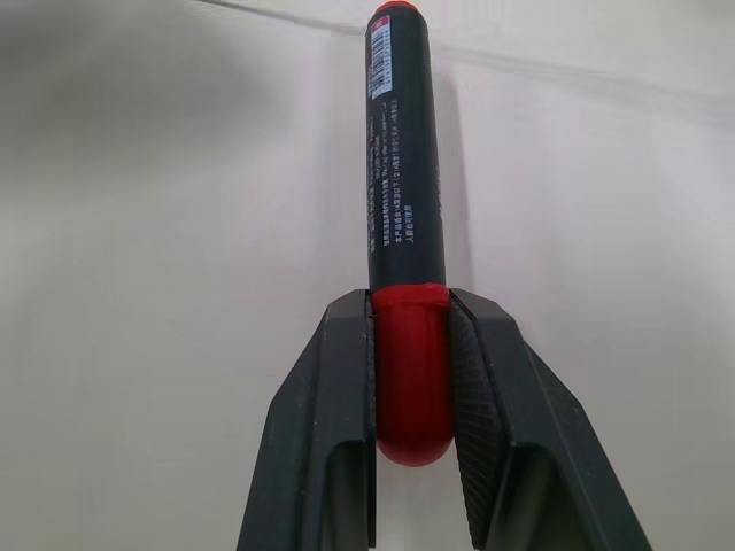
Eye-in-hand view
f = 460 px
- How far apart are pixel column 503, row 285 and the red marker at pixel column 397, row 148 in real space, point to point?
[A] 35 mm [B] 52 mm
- B
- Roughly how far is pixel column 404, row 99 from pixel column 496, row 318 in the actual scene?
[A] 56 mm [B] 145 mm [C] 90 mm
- A
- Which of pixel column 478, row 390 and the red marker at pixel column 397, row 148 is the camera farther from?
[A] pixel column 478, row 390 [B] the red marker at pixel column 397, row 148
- B
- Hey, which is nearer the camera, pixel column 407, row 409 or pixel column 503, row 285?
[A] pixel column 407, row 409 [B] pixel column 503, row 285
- A
